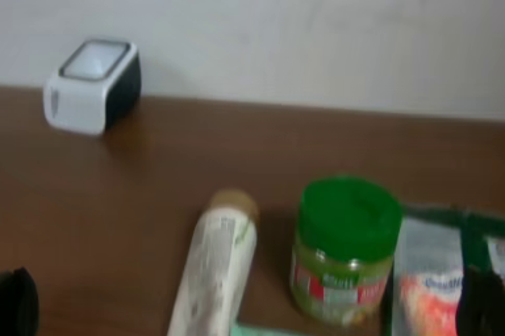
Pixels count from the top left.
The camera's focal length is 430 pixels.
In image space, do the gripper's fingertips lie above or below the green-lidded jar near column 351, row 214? Below.
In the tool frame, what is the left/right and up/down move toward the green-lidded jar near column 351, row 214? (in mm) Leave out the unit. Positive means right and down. +72, +82
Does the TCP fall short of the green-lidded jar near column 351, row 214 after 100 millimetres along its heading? Yes.
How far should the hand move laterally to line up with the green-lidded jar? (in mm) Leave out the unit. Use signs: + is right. +72
